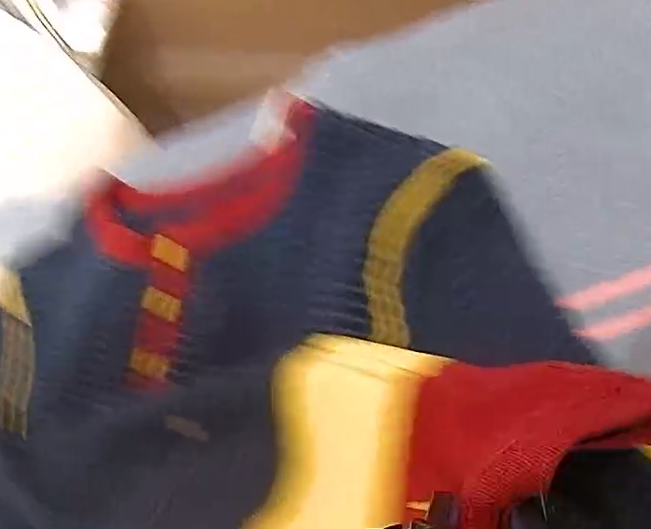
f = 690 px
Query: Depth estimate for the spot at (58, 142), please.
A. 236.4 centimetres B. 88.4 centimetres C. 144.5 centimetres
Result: B. 88.4 centimetres
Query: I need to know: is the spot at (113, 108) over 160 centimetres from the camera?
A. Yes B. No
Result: B. No
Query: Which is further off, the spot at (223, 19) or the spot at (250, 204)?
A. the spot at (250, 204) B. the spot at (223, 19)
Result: B. the spot at (223, 19)
